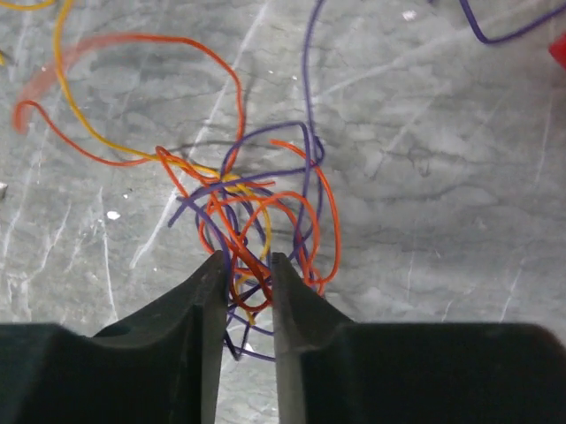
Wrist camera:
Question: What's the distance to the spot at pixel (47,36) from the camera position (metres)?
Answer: 0.180 metres

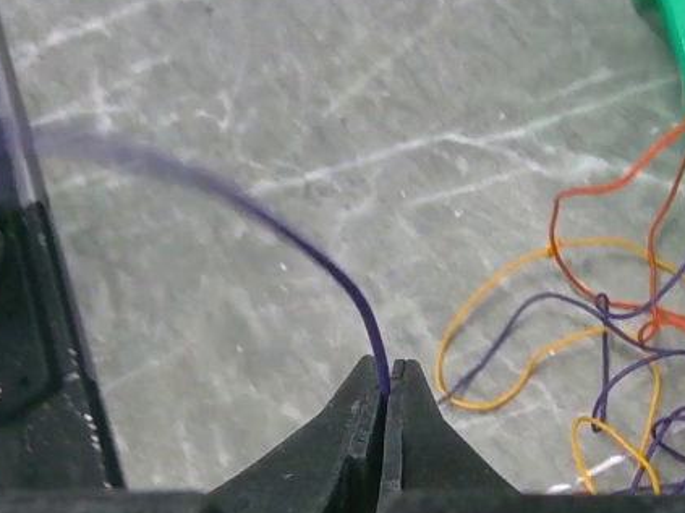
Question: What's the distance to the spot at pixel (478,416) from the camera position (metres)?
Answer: 0.284 metres

